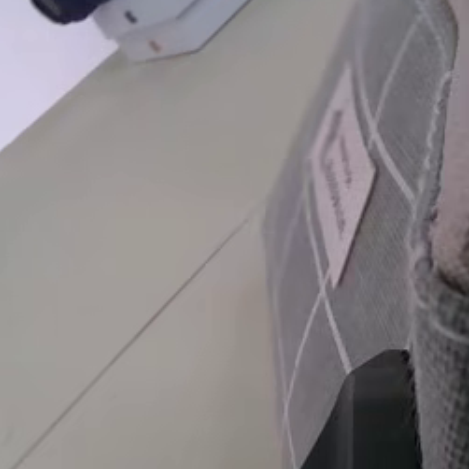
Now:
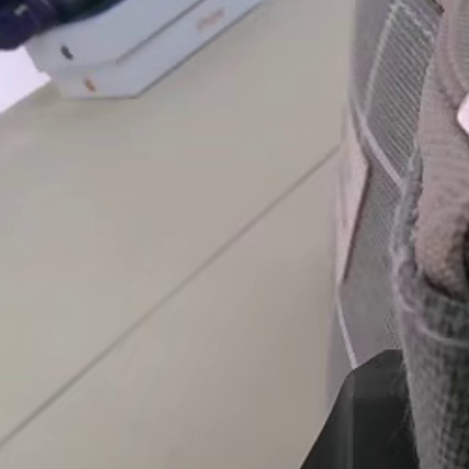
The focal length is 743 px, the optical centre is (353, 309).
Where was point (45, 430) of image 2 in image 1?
[157, 338]
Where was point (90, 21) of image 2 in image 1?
out of view
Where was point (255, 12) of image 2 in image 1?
out of view
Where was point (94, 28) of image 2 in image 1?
out of view
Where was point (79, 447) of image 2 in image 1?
[188, 347]
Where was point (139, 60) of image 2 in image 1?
[197, 15]
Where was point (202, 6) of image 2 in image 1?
out of view
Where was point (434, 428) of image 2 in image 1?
on the gripper
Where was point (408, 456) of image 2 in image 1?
on the gripper
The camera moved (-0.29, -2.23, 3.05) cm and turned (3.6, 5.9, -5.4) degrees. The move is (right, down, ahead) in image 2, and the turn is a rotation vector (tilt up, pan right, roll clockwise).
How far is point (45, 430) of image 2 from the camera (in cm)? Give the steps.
In image 1: (157, 338)
Lens distortion: small
With the camera's turn undone = (157, 338) rotated by (-3.6, -5.9, 5.4) degrees = (68, 364)
Parallax in y = 364 - 430 = -66 px
Pixels from centre = 364 - 309 = 55 px
Depth = (focal length * move down - pixels from centre * move ahead) / parallax = (743 * (-2.23) - 55 * 3.05) / (-66) = (-1656.89 - 167.75) / (-66) = -1824.64 / (-66) = 27.6 cm
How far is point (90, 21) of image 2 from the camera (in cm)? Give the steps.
In image 1: out of view, so can't triangulate
Depth by eye ~ 50.8 cm
